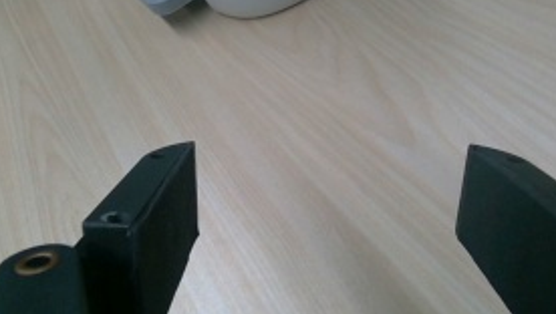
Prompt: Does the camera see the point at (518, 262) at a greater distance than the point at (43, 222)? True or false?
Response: false

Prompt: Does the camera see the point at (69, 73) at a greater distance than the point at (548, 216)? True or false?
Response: true

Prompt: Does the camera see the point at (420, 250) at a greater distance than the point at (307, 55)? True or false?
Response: false

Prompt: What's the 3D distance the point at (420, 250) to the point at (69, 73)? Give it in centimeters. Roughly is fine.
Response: 26 cm

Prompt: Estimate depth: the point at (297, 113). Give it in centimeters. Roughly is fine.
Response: 24 cm

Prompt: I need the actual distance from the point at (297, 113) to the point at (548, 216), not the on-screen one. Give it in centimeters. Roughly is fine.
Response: 18 cm

